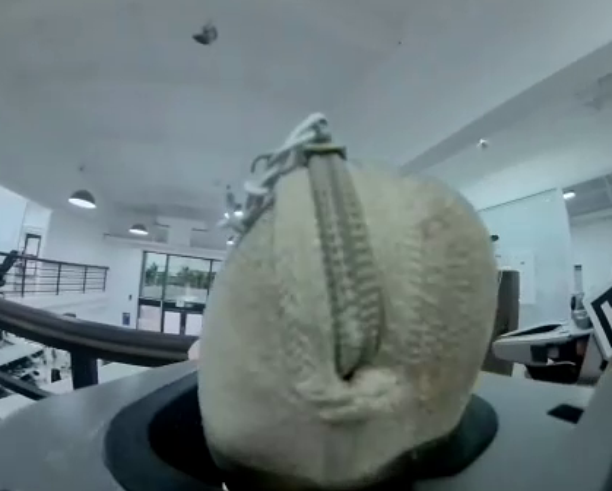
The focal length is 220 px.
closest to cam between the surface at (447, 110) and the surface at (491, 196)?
The surface at (447, 110)
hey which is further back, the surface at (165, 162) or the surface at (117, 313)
The surface at (117, 313)
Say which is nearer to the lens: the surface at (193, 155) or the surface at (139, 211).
The surface at (193, 155)
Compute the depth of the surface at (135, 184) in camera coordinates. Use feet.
14.7 ft
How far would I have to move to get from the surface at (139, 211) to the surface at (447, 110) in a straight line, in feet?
21.5 ft
